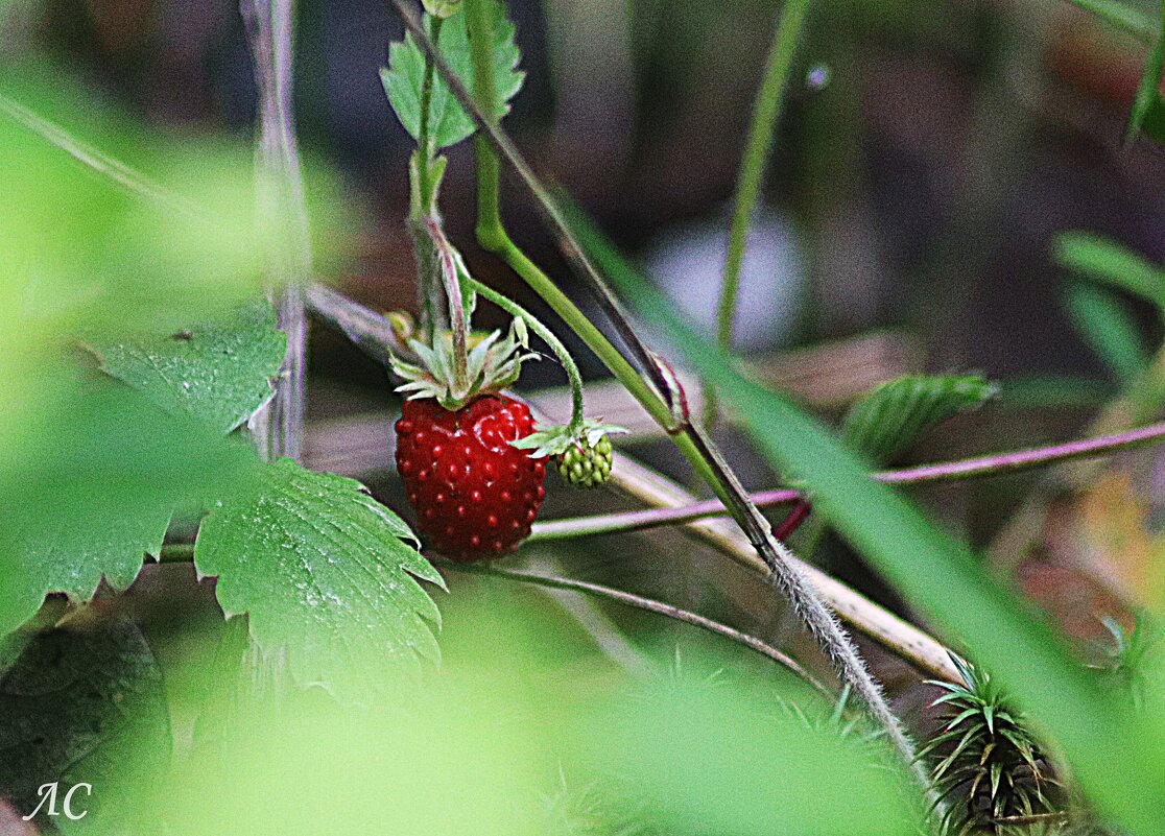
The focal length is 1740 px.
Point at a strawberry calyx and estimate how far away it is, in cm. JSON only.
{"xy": [479, 366], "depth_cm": 14.0}
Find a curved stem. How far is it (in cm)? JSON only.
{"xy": [650, 610], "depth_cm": 14.0}
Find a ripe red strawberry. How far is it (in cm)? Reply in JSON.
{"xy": [470, 474], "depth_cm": 13.6}
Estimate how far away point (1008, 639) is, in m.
0.093
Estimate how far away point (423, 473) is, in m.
0.139
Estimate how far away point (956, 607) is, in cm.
9.4
